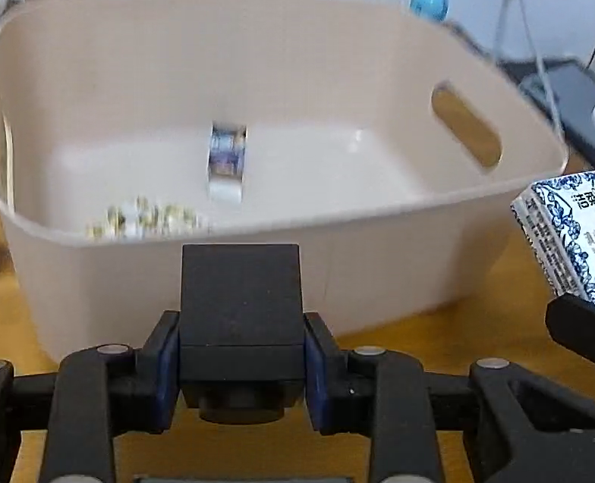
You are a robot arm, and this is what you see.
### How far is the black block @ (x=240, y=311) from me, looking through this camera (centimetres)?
Approx. 13.5 centimetres.

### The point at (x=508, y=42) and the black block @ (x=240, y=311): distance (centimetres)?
Approx. 81.6 centimetres.

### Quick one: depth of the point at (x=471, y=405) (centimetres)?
Approx. 9.7 centimetres.

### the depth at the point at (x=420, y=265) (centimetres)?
Approx. 27.8 centimetres.

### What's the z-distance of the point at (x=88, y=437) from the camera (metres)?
Approx. 0.072 metres.

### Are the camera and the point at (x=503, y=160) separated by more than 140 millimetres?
Yes.

